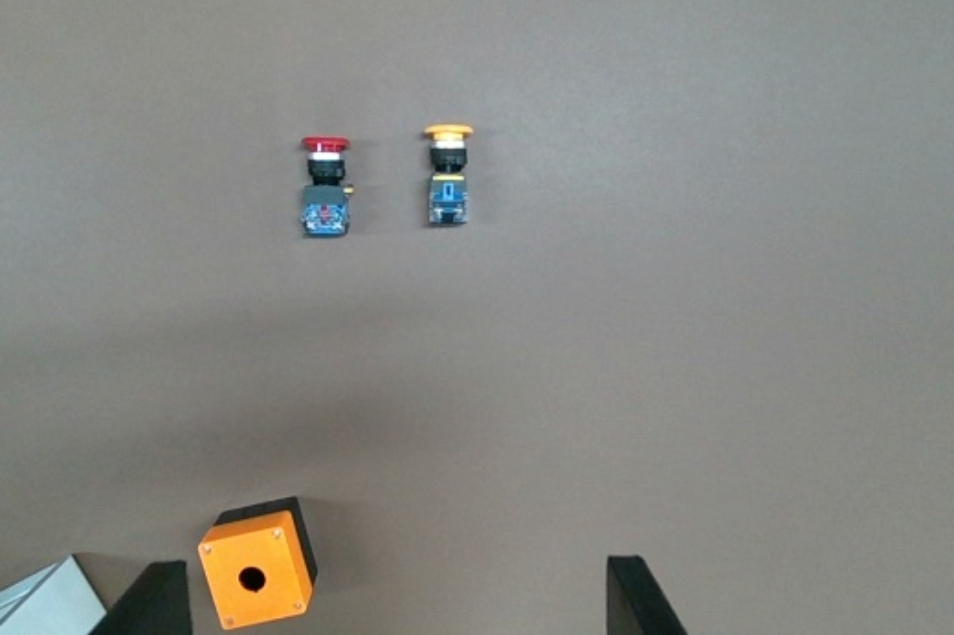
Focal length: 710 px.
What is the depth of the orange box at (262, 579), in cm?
60.5
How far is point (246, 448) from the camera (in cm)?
62.6
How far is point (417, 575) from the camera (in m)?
0.647
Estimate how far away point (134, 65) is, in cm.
57.3
